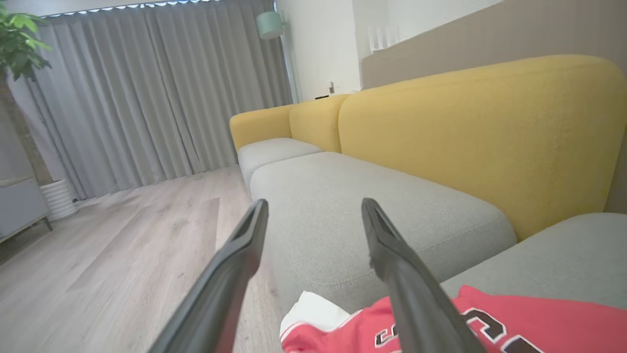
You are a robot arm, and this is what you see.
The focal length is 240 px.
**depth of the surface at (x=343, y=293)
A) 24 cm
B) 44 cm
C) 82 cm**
B

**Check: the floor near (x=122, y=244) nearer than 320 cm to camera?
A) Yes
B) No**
A

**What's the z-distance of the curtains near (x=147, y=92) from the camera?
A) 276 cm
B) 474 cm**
A

